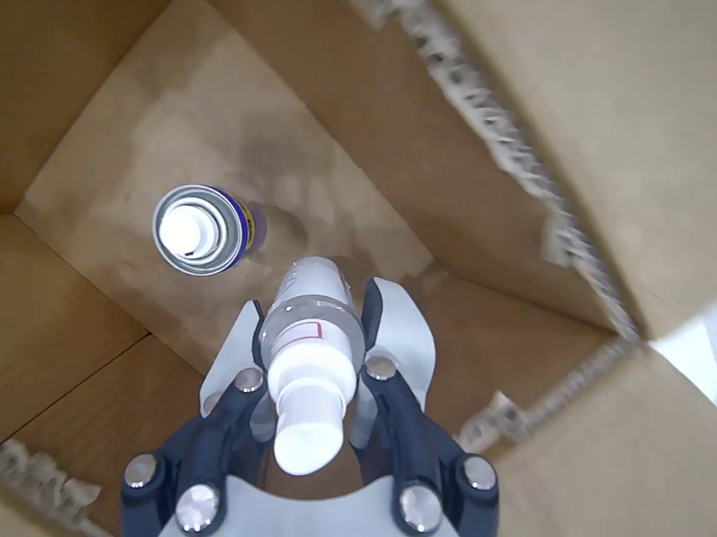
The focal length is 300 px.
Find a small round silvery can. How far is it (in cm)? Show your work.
Position in the image: (203, 229)
Opposite edges: (186, 273), (224, 192)
Size in pixels = √((224 - 186)² + (273 - 192)²) = 89 px
Actual size ≈ 4.6 cm
Depth = focal length · actual size / size in pixels = 300 · 4.6 / 89 = 15.5 cm
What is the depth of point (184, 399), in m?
0.236
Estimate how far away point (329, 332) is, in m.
0.088
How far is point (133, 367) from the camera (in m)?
0.220
